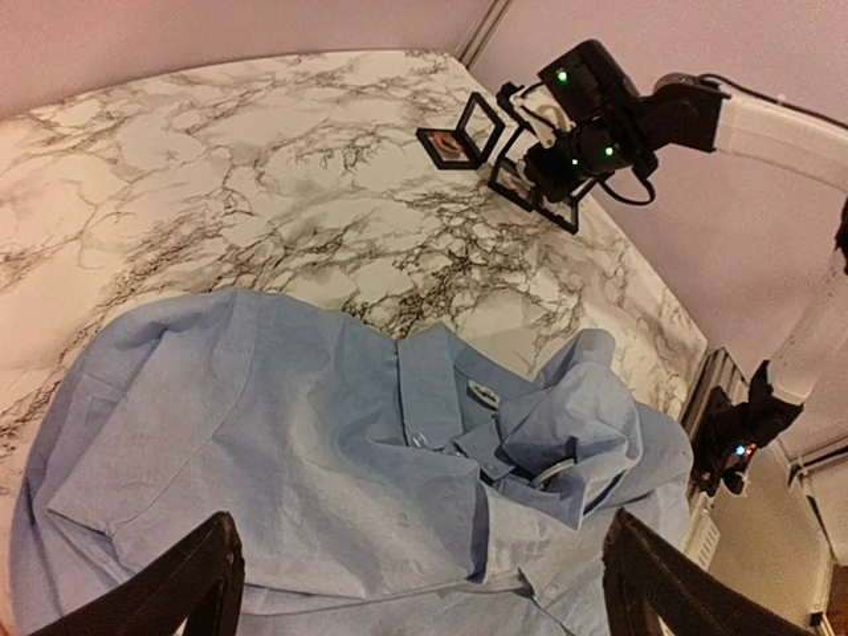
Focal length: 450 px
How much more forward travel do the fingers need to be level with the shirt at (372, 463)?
156 mm.

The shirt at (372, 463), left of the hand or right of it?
Left.

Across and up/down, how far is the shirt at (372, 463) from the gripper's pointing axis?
Left by 32 mm and down by 124 mm.

